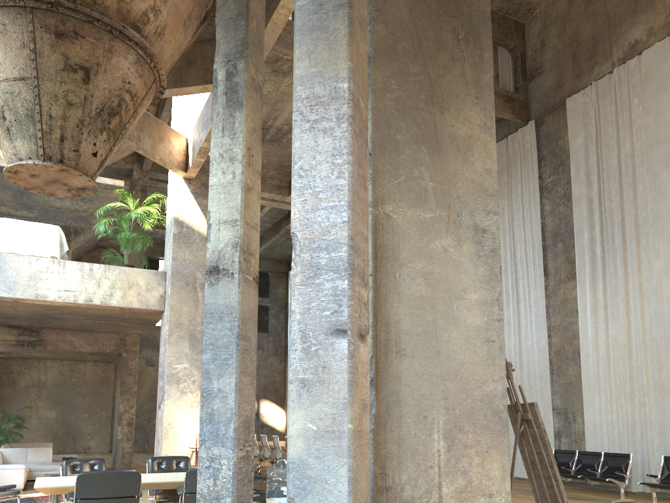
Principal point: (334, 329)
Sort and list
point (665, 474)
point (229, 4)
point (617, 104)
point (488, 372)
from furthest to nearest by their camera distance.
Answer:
1. point (617, 104)
2. point (665, 474)
3. point (229, 4)
4. point (488, 372)

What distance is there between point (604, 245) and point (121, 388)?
42.2 feet

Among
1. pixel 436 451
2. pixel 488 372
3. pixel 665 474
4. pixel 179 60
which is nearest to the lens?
pixel 436 451

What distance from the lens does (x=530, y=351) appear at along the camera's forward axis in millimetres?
13613

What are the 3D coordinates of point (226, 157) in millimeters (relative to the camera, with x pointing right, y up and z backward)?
(-881, 1388, -4648)

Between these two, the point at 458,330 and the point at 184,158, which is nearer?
the point at 458,330

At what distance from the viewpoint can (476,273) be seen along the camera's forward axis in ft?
13.4

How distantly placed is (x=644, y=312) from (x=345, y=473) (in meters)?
10.4

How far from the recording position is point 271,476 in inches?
1948

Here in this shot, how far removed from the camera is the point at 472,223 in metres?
4.12

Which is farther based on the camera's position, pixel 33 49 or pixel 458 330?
pixel 33 49

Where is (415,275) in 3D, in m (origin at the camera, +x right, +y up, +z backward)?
(0.54, 0.36, -3.84)

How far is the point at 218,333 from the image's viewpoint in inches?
174

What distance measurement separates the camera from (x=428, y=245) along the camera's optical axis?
154 inches

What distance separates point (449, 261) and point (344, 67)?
1563 millimetres

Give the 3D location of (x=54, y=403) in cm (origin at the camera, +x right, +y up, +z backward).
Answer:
(-1151, -303, -2361)

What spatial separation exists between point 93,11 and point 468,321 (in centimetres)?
415

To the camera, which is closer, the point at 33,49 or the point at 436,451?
the point at 436,451

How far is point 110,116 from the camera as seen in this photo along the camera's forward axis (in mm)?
5464

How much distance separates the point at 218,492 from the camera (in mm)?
4229

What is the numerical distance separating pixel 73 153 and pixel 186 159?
16.6 ft

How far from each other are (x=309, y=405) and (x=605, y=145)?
11864 millimetres

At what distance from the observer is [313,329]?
9.04ft
